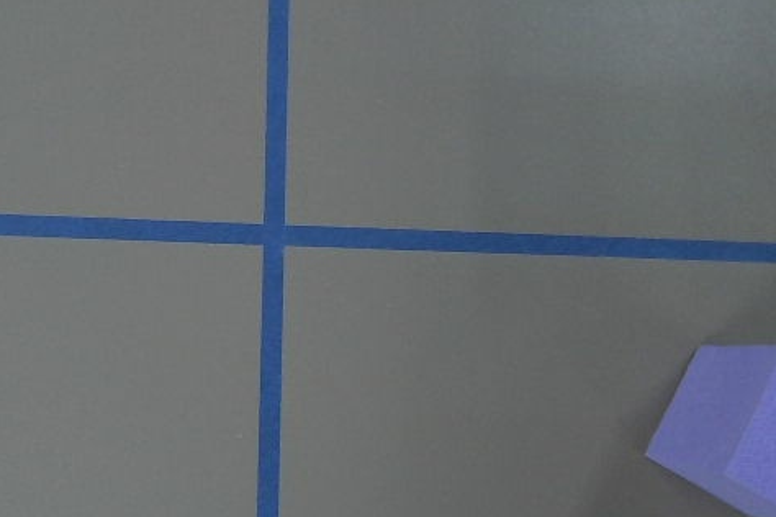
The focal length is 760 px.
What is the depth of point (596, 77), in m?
0.373
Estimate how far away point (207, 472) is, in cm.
35.0
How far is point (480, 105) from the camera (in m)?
0.368
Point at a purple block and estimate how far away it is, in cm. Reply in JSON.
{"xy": [742, 436], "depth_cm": 30.5}
